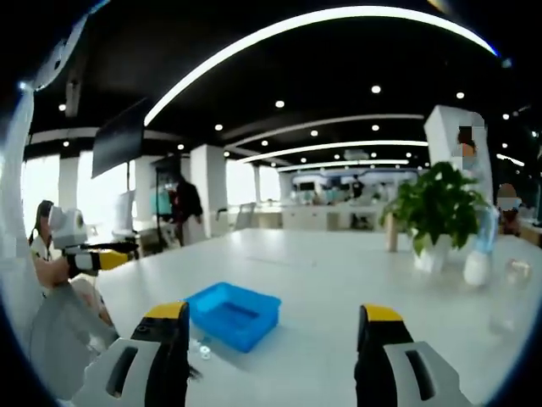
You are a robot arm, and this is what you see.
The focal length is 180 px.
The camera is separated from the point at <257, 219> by 3.72 m.
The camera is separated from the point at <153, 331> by 0.08 m.
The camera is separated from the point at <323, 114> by 3.10 m.
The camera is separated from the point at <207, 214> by 3.97 m.
